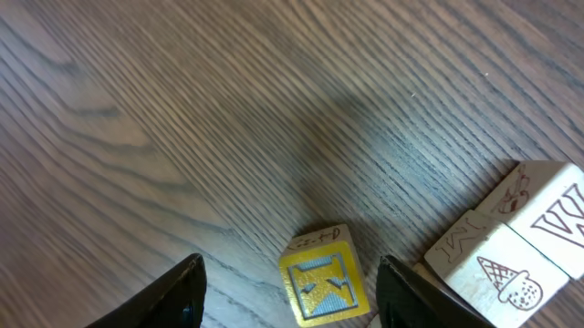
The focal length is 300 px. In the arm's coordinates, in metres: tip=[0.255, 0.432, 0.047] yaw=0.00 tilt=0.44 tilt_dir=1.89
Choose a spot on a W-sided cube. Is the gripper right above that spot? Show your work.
W-sided cube: pixel (321, 272)
Going straight down, the gripper lands at: (298, 248)
Gap right in the picture: about 0.010 m
Gap up in the picture: about -0.008 m
Picture right, in the arm's axes = (cos(yaw), sin(yaw)) = (cos(0.00), sin(0.00)) = (1.000, 0.000)
Picture up, in the arm's axes = (-sin(yaw), cos(yaw)) = (0.000, 1.000)
Move = gap right * picture right + gap up * picture up = 0.010 * (1.000, 0.000) + (-0.008) * (0.000, 1.000) = (0.010, -0.008) m
Target = tip + move = (0.255, 0.432) + (0.010, -0.008) = (0.265, 0.424) m
Length of the move = sqrt(0.010^2 + (-0.008)^2) = 0.013 m
Lined up (within 0.02 m)? 0.013 < 0.02, so yes
